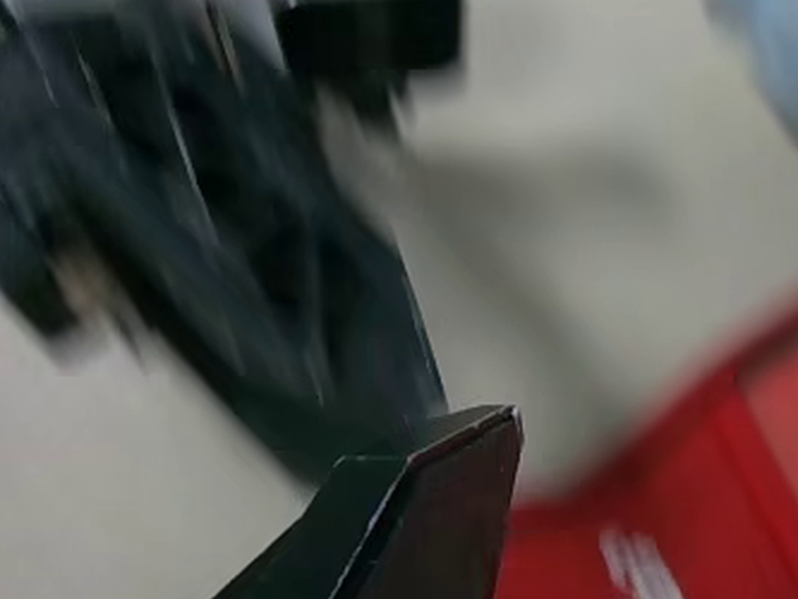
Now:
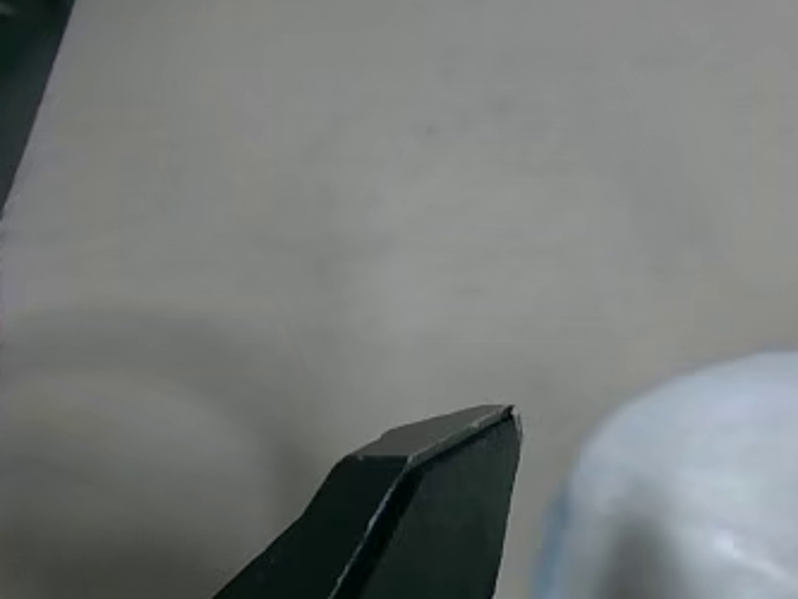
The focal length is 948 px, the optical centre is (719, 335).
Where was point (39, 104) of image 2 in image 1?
out of view
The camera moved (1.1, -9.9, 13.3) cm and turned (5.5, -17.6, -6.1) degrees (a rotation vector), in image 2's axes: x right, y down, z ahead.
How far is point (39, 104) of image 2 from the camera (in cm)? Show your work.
In image 1: out of view, so can't triangulate
Estimated depth ~ 25.7 cm
